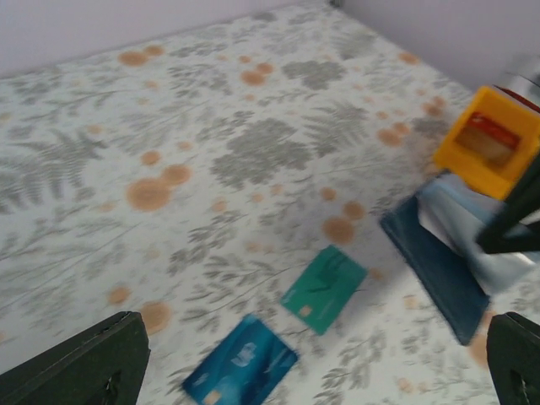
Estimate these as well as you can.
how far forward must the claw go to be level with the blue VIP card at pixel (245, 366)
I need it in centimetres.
15.4 cm
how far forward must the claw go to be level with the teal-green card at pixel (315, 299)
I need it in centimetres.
22.6 cm
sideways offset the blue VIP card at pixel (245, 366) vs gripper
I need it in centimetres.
left 6.1 cm
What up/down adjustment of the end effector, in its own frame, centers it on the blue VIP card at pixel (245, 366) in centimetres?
down 19.3 cm
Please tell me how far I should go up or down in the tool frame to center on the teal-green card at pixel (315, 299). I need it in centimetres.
down 17.7 cm
